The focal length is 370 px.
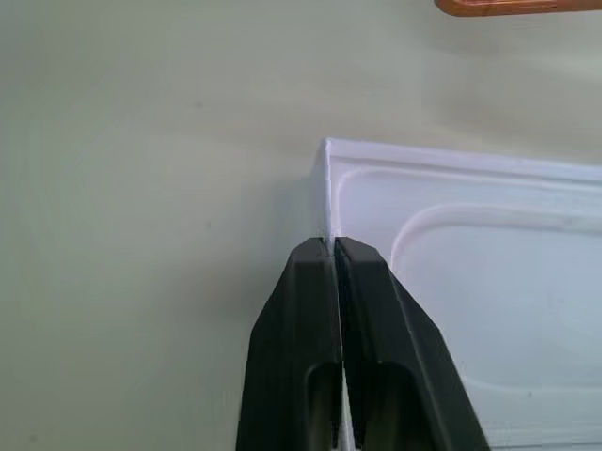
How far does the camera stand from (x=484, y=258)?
11.6 cm

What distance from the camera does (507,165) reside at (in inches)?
4.78

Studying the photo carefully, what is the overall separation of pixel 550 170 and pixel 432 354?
9.8 centimetres

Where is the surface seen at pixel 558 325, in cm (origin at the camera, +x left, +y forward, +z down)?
(-7.7, 10.7, 2.9)

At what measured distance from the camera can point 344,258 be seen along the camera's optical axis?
0.257 feet

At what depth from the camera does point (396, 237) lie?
0.110 m

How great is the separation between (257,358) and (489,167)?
0.333ft

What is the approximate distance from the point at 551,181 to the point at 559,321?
0.154ft

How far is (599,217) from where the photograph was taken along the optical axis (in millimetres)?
122

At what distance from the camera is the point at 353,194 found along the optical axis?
0.372 feet

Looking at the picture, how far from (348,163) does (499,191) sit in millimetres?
52

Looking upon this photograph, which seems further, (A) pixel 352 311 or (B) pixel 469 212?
(B) pixel 469 212

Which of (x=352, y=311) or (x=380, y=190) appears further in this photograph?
(x=380, y=190)

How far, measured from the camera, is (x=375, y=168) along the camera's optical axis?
0.118 meters

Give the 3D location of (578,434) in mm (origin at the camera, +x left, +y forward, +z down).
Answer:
(-70, 91, 52)

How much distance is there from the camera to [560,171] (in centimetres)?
12.5

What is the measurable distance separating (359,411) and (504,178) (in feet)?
0.313

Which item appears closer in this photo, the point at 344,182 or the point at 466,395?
the point at 466,395

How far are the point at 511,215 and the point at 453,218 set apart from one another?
0.065 ft

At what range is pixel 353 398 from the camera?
0.210 feet

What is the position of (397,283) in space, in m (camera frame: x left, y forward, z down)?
(-0.020, 0.072, 0.011)
